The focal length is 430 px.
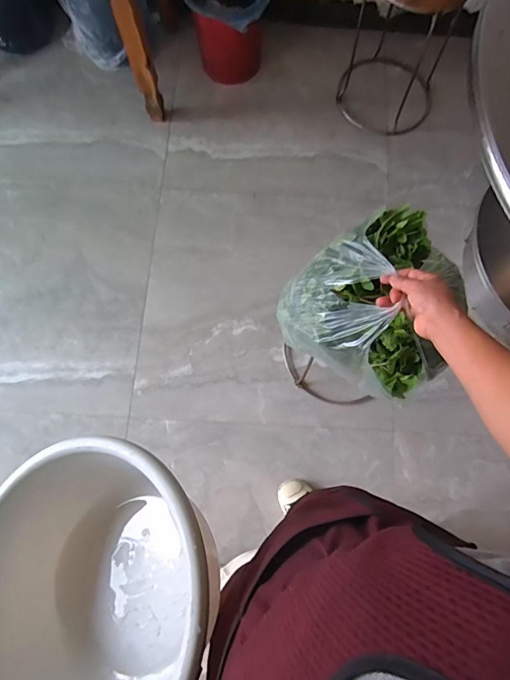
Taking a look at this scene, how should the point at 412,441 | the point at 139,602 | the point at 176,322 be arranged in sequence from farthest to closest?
the point at 176,322 > the point at 412,441 > the point at 139,602

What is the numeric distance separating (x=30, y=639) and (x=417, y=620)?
23.11 inches

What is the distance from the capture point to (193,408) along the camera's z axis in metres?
1.34

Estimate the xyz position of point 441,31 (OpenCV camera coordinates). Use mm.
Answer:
(656, -1082, 1499)

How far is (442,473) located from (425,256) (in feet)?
2.76

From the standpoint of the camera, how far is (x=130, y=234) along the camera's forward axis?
149.4 centimetres

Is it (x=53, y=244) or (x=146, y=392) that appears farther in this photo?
(x=53, y=244)

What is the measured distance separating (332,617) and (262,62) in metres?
1.92

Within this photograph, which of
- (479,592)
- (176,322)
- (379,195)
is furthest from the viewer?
(379,195)

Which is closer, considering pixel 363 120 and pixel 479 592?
pixel 479 592

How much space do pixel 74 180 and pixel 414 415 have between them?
139.7 centimetres

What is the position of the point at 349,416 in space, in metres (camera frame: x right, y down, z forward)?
(0.288, 0.233, 1.292)

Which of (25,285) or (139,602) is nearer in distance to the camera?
(139,602)

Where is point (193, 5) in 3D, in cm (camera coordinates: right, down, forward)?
(-19.8, -110.1, 146.0)

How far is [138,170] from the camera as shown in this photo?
155.1cm

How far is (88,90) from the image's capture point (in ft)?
5.63

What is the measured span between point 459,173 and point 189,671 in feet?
5.26

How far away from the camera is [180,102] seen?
165.5 cm

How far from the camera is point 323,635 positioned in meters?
0.23

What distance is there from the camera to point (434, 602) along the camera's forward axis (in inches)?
7.80

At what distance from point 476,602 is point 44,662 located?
2.028 ft

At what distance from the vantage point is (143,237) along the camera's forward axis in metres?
1.49

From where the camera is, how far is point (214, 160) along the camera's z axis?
5.256ft
